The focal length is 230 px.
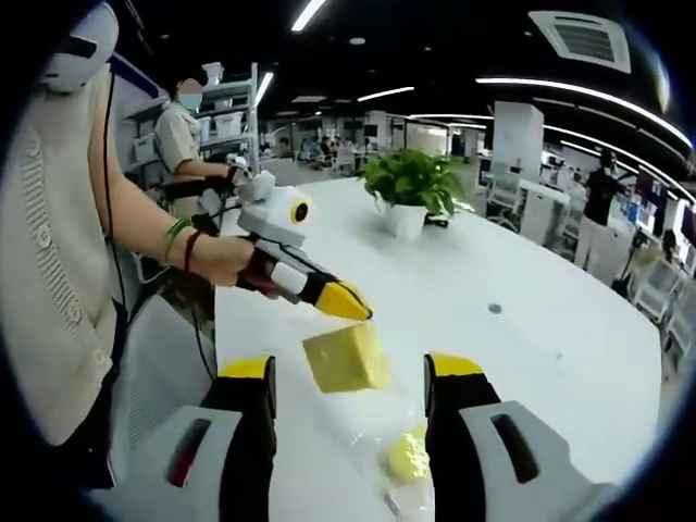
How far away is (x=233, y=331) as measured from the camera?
1.429ft

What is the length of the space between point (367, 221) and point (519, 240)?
703mm

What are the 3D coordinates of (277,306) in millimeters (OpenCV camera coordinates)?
(-168, 115, 514)

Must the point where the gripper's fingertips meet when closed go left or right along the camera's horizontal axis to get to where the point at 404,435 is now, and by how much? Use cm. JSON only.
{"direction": "right", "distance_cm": 5.9}

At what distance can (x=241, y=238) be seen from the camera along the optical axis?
241 millimetres

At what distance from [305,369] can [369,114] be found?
6315mm

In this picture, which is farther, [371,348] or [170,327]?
[170,327]

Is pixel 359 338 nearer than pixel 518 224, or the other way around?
pixel 359 338

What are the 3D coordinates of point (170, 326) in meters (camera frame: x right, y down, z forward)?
(-0.315, 0.122, 0.299)

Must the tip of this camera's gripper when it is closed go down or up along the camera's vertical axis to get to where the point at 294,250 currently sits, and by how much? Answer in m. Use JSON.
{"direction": "up", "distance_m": 0.063}

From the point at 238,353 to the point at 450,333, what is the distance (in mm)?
428

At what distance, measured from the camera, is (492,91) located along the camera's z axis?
11.368 ft

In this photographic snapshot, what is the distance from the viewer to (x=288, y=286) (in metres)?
0.21

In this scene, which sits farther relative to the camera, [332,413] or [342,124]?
[342,124]

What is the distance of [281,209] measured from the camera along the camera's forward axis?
236 millimetres

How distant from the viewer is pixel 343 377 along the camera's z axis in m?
0.21

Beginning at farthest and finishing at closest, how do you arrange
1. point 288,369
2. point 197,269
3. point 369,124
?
point 369,124 → point 288,369 → point 197,269

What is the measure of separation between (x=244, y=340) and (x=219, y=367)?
81mm

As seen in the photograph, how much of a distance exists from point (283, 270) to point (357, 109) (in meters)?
6.50

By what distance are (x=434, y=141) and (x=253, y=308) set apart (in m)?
6.03

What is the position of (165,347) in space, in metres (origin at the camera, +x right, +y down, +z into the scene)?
(-0.301, 0.148, 0.265)

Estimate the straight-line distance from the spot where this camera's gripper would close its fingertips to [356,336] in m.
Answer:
0.09

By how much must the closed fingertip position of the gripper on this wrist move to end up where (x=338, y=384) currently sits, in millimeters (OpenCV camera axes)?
(-22, 79, 89)

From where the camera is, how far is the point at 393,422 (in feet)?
0.89

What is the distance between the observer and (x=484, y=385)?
0.218 ft

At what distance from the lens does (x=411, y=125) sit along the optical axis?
519.1cm

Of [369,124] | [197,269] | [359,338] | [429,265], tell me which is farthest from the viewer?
[369,124]
